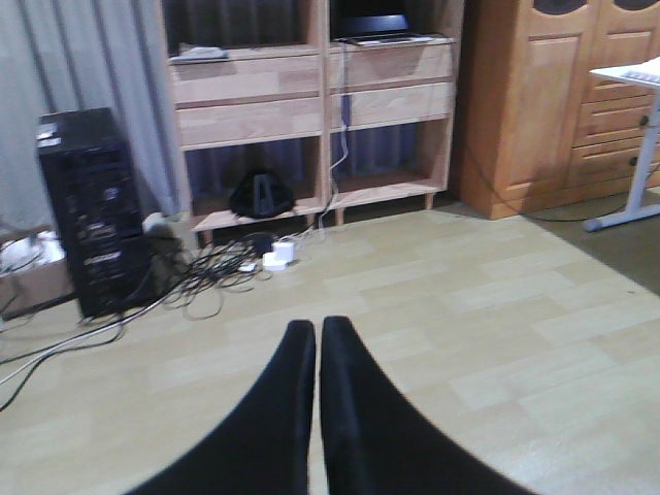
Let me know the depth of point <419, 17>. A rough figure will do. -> 233 cm
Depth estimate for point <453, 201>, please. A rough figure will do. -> 251 cm
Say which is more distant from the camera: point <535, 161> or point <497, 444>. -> Point <535, 161>
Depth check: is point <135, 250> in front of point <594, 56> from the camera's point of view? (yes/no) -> Yes
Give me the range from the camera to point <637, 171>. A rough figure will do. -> 216 cm
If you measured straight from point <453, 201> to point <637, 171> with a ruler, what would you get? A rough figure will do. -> 77 cm
